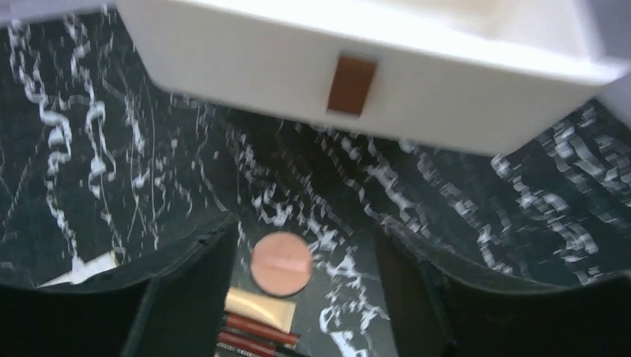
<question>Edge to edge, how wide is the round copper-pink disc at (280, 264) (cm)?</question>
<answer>5.9cm, roughly.</answer>
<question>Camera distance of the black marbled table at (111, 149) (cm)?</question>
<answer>It's roughly 34.7cm from the lens.</answer>
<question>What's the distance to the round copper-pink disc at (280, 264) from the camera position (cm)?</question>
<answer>That's 30.8cm.</answer>
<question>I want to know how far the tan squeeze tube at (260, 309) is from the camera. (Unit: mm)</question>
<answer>Looks like 285mm.</answer>
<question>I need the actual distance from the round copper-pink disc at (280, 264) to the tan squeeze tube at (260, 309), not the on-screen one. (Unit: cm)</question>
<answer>~4.4cm</answer>
